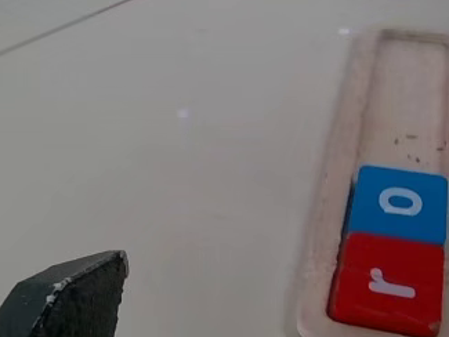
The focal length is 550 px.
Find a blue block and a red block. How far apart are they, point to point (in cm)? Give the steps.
Blue block: at (397, 203), depth ~ 17.8 cm
Red block: at (388, 283), depth ~ 16.0 cm
Offset in the image plane ~ 2.6 cm
Depth offset = 17.8 - 16.0 = 1.8 cm
Distance = sqrt(offset in the image plane**2 + depth offset**2) = sqrt(2.6**2 + 1.8**2) = 3.2 cm
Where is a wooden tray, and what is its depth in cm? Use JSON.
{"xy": [416, 109], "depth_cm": 21.7}
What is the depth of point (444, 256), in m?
0.17
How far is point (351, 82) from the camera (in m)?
0.22
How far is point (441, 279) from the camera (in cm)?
16.0
